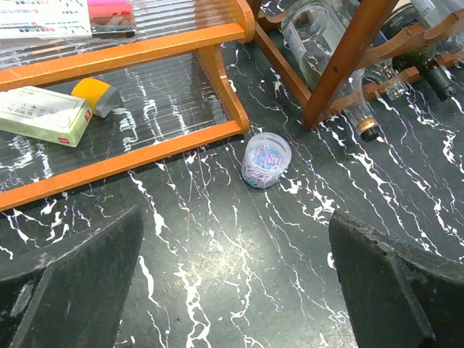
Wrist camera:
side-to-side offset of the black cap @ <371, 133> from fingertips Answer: Right 190 mm
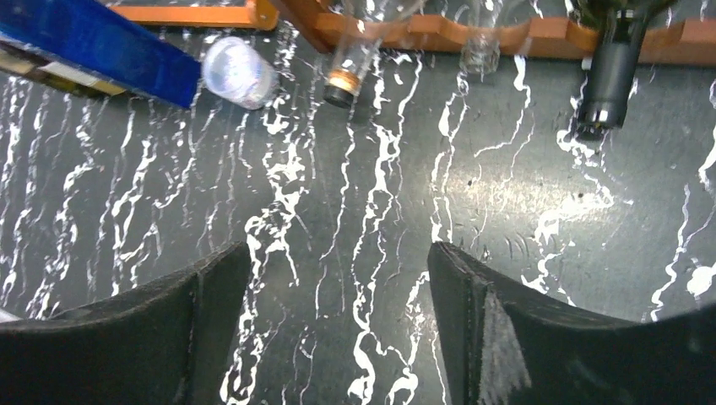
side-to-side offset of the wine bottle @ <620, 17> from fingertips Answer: Right 193 mm
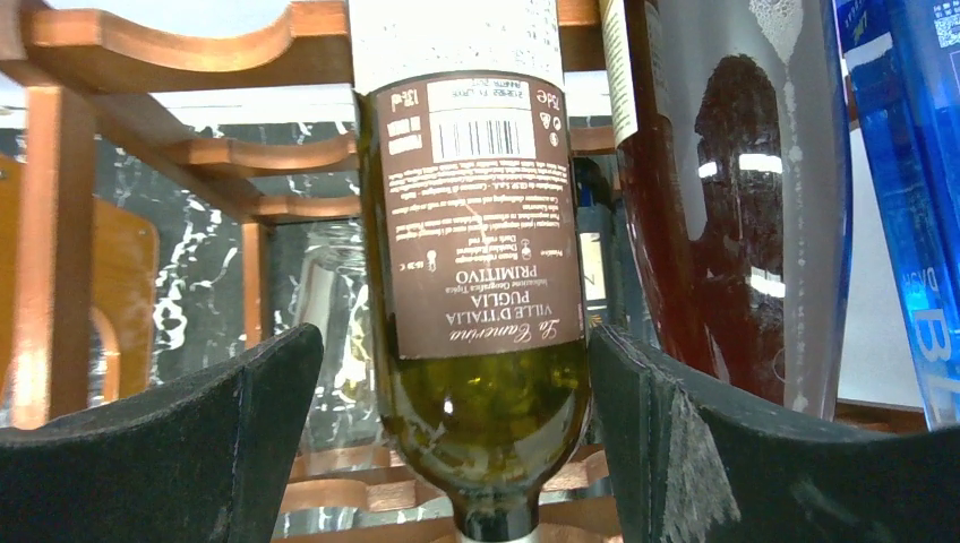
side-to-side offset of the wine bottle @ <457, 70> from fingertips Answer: Right 2 mm
